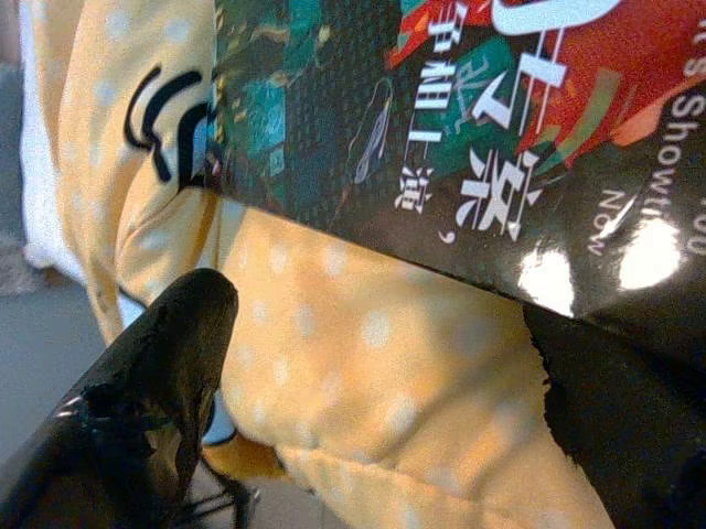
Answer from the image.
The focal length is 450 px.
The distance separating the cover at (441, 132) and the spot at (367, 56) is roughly 32 mm.
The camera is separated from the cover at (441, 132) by 92 mm.
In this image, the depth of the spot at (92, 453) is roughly 55 mm.
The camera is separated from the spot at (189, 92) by 171 mm.
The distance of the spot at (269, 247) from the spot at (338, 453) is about 72 mm.
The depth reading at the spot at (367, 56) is 108 mm.
